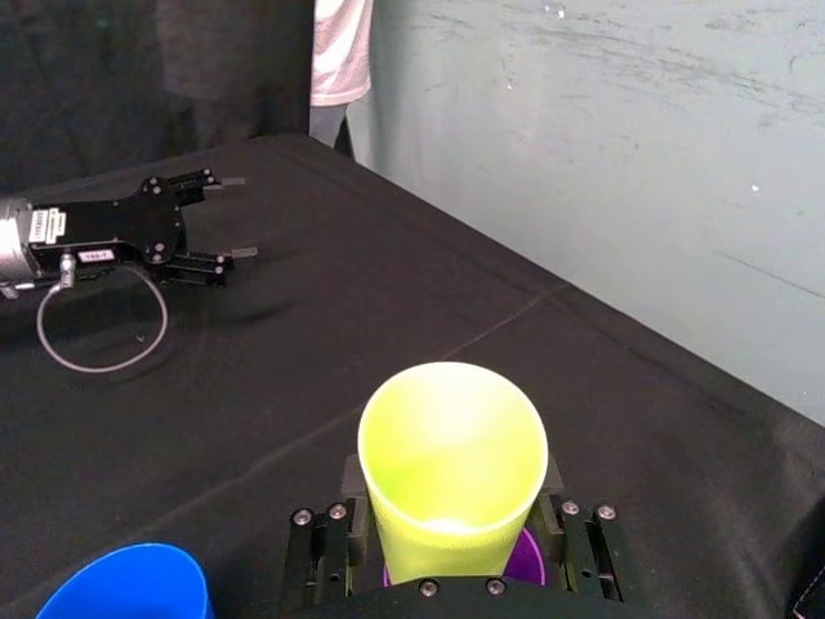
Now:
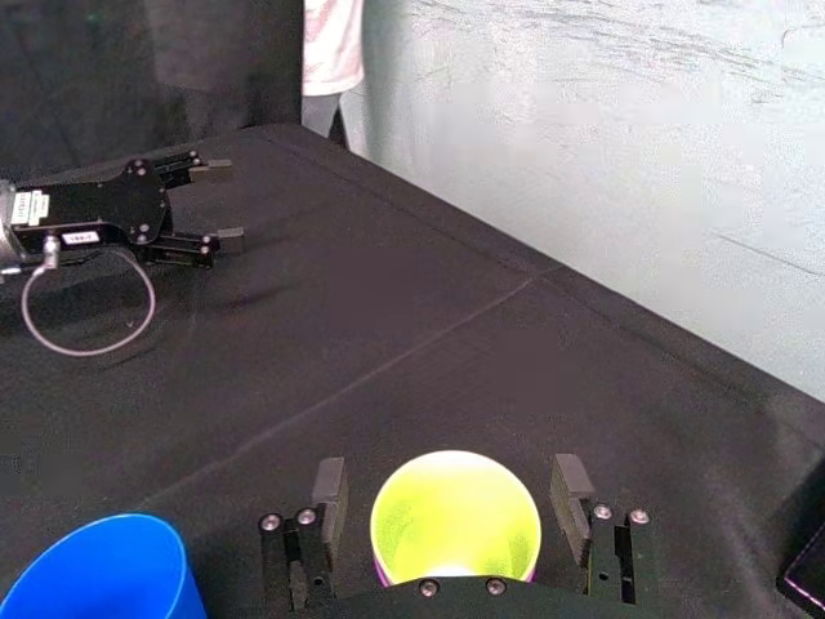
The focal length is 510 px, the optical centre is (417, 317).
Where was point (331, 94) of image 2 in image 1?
[338, 105]
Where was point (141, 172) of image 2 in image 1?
[156, 190]
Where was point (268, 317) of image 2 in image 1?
[278, 334]
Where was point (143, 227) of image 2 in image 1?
[159, 247]
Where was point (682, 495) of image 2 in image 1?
[690, 523]
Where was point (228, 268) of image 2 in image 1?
[238, 283]
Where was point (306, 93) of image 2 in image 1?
[313, 103]
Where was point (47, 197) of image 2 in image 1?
[63, 215]
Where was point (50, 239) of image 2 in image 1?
[67, 257]
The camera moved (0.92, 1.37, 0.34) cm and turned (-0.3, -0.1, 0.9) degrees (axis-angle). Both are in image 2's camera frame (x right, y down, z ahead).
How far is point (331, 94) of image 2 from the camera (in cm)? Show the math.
In image 1: (338, 105)
Lens distortion: small
Without the rotation = (338, 105) rotated by (0.3, 0.1, -0.9) degrees = (335, 103)
Parallax in y = 103 - 94 = 9 px, too small to triangulate
Depth ≈ 91.2 cm
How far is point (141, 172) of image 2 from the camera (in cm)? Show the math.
In image 1: (156, 190)
Lens distortion: small
Without the rotation = (156, 190) rotated by (0.3, 0.1, -0.9) degrees = (155, 191)
Parallax in y = 191 - 172 = 19 px
Pixels from centre = 191 - 317 = -126 px
Depth = (focal length × move down - pixels from centre × move ahead) / parallax = (510 × 1.37 - (-126) × 0.34) / 19 = (698.7 - (-42.84)) / 19 = 741.54 / 19 = 39.0 cm
